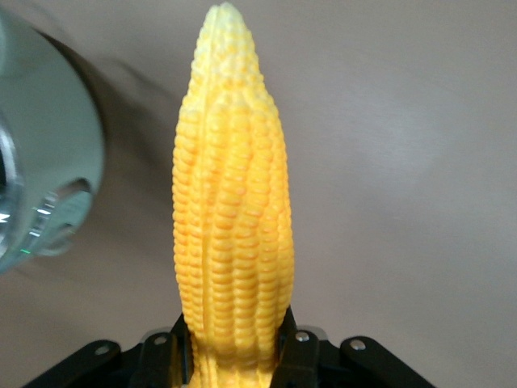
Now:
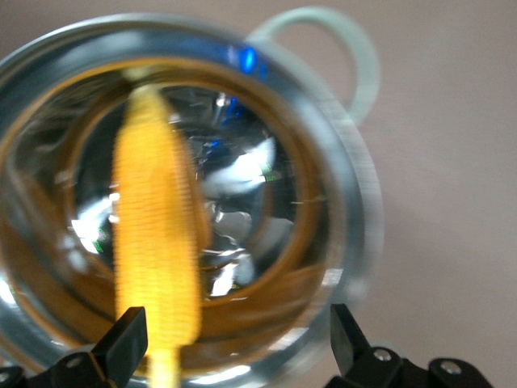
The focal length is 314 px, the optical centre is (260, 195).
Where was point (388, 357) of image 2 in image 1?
on the gripper
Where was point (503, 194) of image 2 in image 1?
[295, 170]
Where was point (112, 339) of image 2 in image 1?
on the gripper
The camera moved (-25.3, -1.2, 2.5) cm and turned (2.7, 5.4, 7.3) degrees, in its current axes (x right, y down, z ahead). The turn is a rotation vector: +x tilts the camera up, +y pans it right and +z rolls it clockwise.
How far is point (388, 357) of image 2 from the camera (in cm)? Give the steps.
Same point in image 1: it moves with the camera, so can't triangulate
Estimated depth ≈ 10.1 cm
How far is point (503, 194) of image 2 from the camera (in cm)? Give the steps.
Same point in image 1: (295, 170)
Lens distortion: small
Without the rotation = (295, 170) rotated by (-2.7, -5.4, -7.3) degrees = (263, 183)
Disparity in x = 263 − 503 = -240 px
Pixels from centre = 263 − 260 = 3 px
Depth = (focal length × move right − pixels from centre × move ahead) / disparity = (314 × (-25.3) − 3 × 2.5) / (-240) = (-7944.2 − 7.5) / (-240) = -7951.7 / (-240) = 33.1 cm
